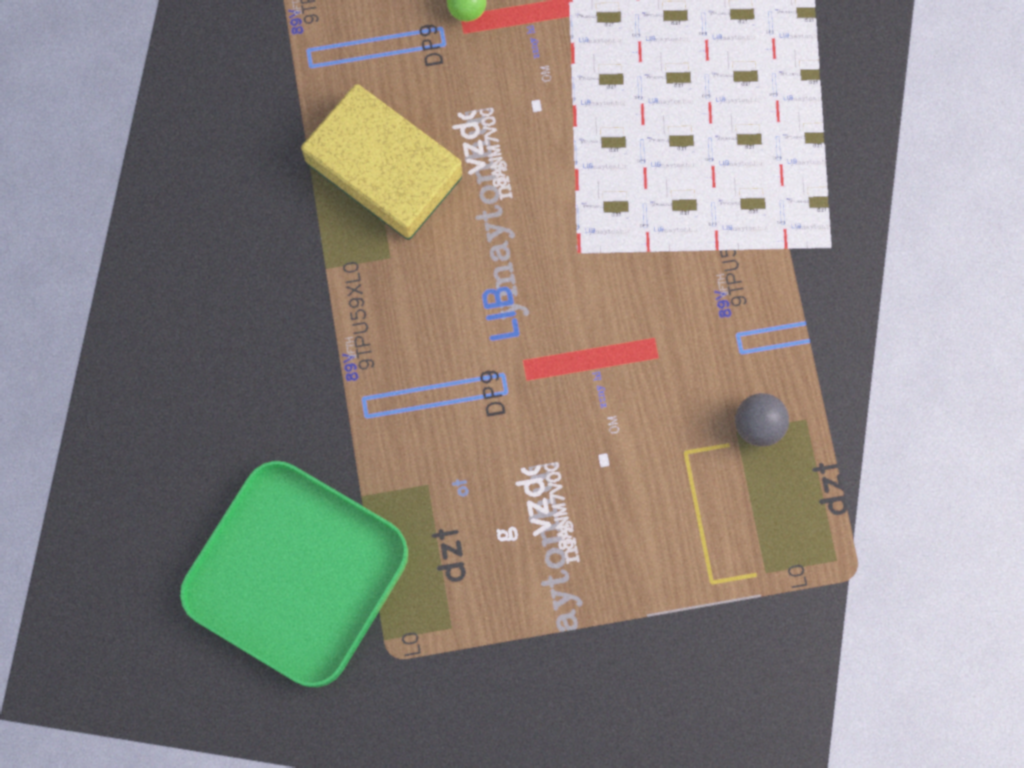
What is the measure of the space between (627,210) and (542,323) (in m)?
0.121

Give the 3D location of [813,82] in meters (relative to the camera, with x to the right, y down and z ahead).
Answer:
(0.256, -0.256, 1.506)

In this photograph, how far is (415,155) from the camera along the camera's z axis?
4.769ft

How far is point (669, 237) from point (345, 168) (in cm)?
27.3

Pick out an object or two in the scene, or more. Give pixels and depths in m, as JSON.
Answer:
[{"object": "ball", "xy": [762, 419], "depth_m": 1.394}, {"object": "tray", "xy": [295, 574], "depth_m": 1.407}]

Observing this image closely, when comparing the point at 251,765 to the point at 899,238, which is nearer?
the point at 251,765

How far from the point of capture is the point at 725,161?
4.887ft

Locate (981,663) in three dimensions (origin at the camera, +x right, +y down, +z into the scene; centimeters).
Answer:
(55.8, 33.2, 211.2)

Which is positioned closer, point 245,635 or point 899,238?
point 245,635

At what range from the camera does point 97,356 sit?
1453 millimetres

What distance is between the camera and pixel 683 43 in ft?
4.970

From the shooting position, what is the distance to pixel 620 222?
4.847 ft

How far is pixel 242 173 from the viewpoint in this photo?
149.0 cm

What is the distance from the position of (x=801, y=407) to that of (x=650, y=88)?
301 mm

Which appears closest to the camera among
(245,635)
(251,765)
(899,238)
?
(245,635)

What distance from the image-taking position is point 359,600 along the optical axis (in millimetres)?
1401

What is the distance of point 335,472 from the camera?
1429mm

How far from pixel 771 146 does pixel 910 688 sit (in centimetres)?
86.9
